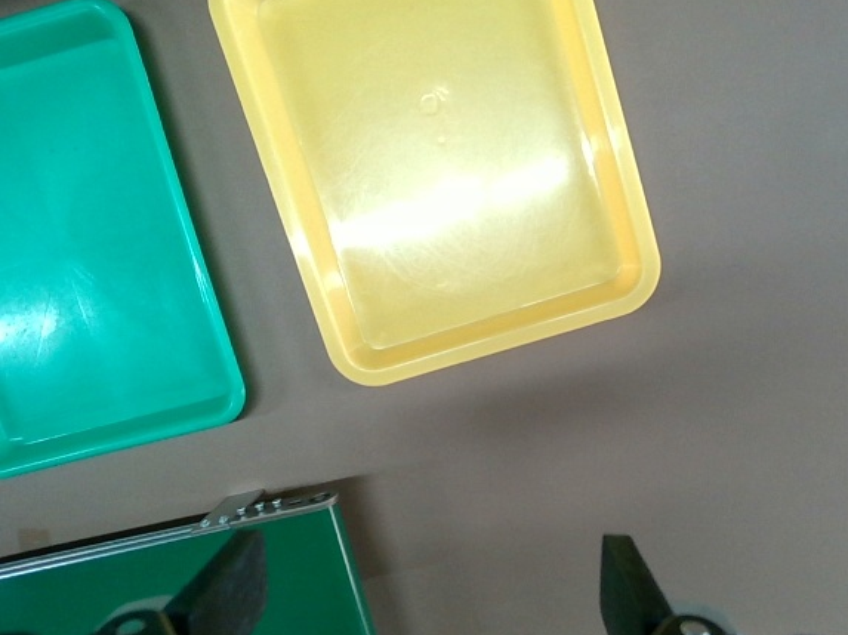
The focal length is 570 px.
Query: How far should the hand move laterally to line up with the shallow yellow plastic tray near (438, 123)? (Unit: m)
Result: left 0.016 metres
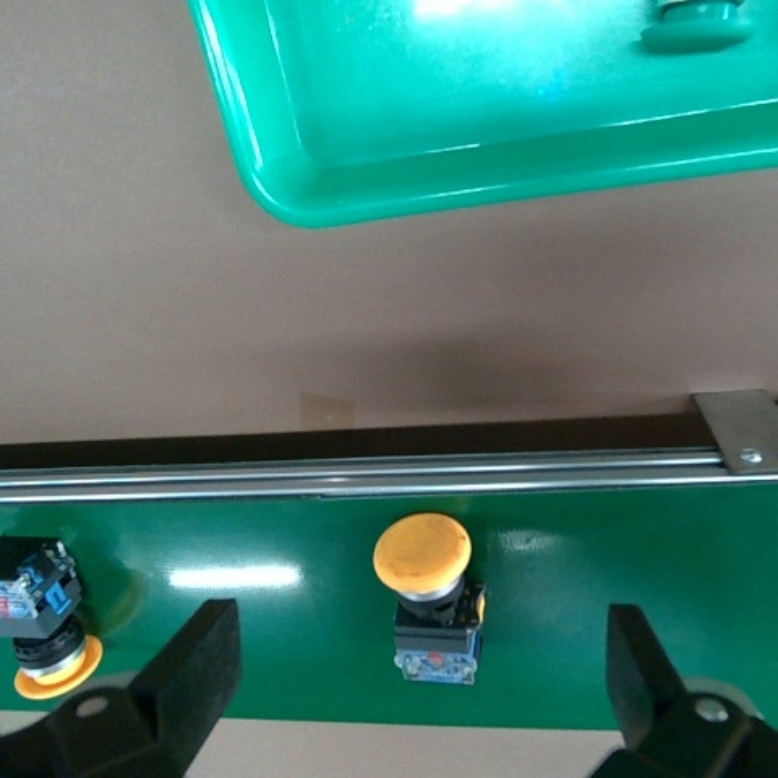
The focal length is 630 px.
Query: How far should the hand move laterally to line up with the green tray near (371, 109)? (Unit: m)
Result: left 0.030 metres
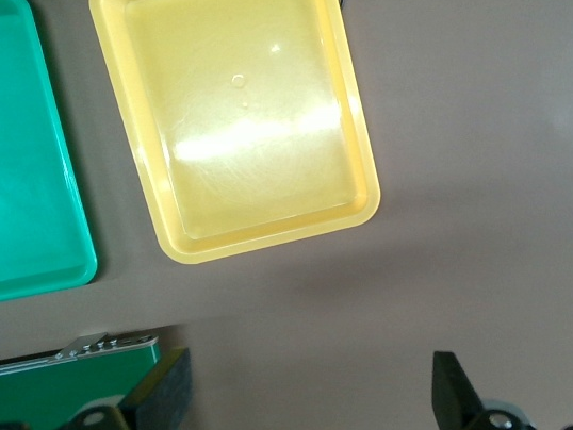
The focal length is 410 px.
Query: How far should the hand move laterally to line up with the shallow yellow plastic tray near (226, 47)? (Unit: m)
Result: left 0.123 metres
